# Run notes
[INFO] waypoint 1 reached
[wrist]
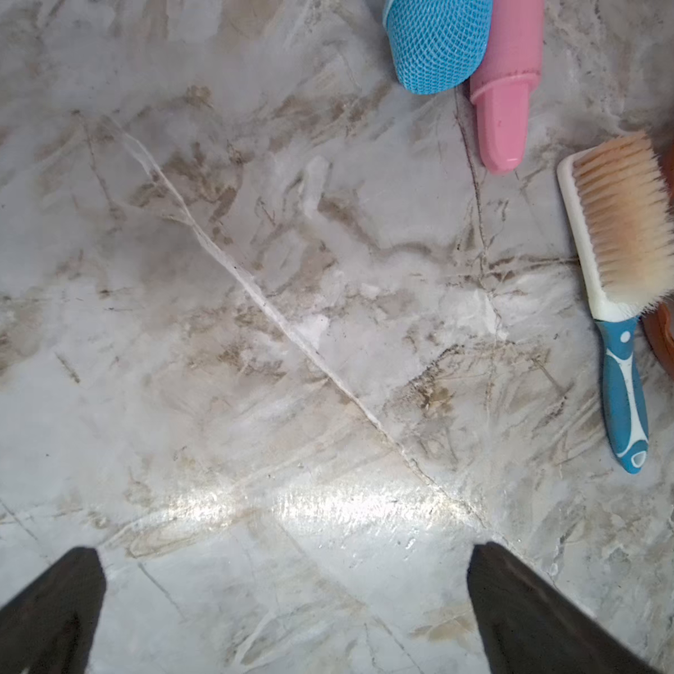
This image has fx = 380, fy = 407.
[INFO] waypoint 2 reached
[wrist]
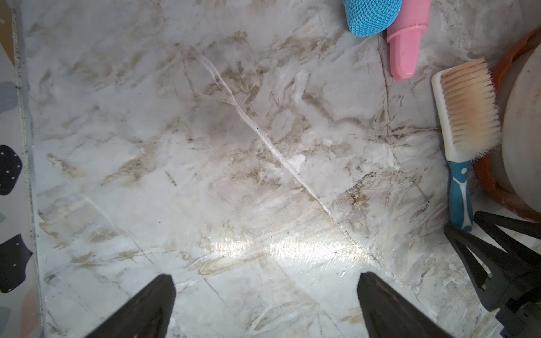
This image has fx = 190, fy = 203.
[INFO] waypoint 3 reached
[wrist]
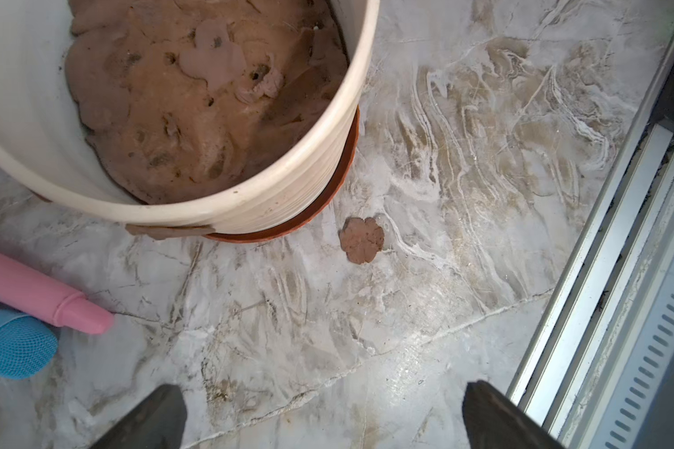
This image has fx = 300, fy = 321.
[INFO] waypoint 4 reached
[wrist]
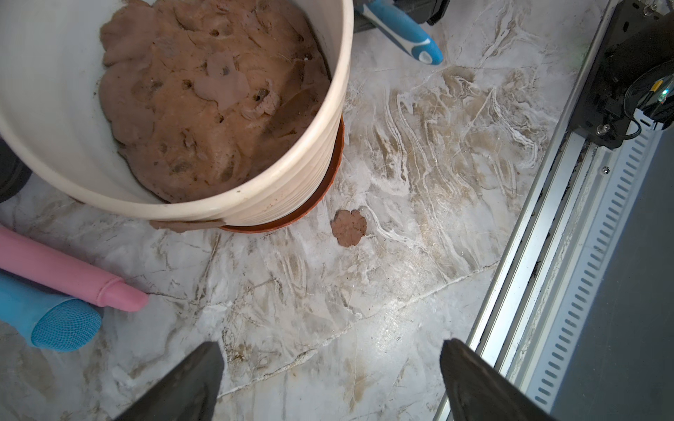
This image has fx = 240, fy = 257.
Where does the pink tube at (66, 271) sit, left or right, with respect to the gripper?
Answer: Left.
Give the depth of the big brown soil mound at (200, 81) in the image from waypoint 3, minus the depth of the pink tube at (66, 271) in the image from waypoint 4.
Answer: -5.9 cm.
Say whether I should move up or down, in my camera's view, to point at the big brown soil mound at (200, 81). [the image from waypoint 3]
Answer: Up.
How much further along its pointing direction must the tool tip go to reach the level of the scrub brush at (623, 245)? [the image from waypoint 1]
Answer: About 14.9 cm.
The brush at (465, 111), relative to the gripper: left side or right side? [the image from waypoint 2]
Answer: Right.
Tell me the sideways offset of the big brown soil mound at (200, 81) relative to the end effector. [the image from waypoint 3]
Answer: 7.8 cm to the left.
